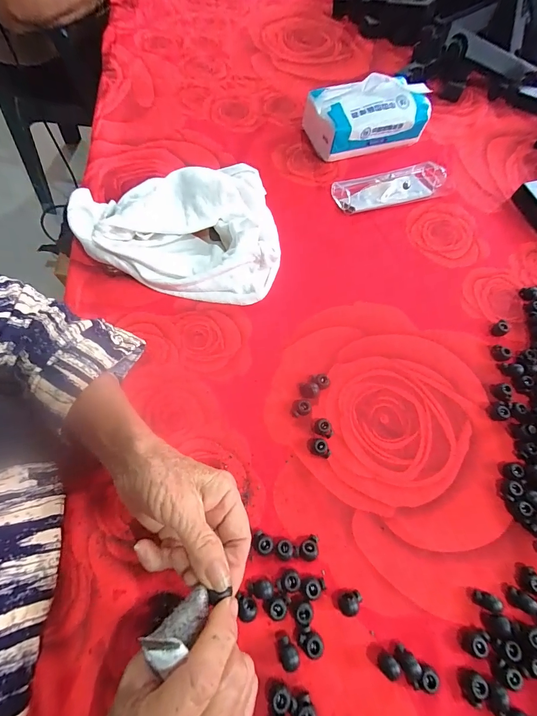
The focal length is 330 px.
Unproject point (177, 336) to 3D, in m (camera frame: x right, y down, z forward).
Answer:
(-0.097, -0.023, 0.347)

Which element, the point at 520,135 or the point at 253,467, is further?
the point at 520,135

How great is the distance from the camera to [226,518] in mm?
238

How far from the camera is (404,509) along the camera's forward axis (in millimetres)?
291

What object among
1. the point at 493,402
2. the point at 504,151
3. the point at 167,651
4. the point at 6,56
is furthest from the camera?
the point at 6,56

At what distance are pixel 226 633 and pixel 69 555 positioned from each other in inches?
5.96

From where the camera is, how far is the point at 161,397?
0.32m

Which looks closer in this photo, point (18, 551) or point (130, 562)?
point (18, 551)

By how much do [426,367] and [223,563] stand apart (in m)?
0.27

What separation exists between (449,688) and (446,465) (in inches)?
6.34

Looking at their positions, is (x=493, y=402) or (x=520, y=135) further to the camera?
(x=520, y=135)

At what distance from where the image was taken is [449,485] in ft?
0.99

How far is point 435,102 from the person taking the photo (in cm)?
53.2

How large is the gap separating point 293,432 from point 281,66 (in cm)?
62.5

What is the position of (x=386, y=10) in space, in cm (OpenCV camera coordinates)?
(21.1, -61.7, 58.0)

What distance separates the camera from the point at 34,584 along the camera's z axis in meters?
0.21

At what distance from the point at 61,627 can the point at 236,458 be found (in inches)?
6.70

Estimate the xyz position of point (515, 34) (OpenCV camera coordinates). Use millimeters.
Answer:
(391, -510, 515)

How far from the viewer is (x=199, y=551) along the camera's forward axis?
0.21 meters

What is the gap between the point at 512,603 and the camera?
0.862ft

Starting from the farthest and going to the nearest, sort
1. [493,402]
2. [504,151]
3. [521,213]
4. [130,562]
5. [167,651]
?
[504,151]
[521,213]
[493,402]
[130,562]
[167,651]

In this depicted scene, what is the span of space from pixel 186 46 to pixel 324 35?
9.87 inches

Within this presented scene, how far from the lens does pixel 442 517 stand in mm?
288
